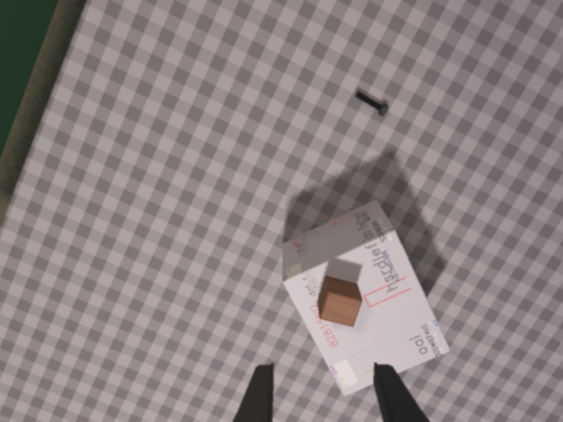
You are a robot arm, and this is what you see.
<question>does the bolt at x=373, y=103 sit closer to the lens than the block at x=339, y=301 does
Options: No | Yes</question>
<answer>No</answer>
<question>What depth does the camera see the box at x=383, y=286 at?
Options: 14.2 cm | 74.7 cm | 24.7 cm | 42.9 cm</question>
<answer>42.9 cm</answer>
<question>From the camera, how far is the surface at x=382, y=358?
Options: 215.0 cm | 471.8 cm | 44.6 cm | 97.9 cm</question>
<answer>44.6 cm</answer>
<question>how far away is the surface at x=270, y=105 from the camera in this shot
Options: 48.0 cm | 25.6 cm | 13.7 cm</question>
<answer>48.0 cm</answer>
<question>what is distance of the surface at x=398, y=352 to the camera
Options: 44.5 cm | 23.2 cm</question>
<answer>44.5 cm</answer>
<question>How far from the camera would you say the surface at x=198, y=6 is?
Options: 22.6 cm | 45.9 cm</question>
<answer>45.9 cm</answer>
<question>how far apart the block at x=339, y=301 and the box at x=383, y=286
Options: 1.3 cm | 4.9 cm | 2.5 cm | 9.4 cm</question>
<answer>4.9 cm</answer>
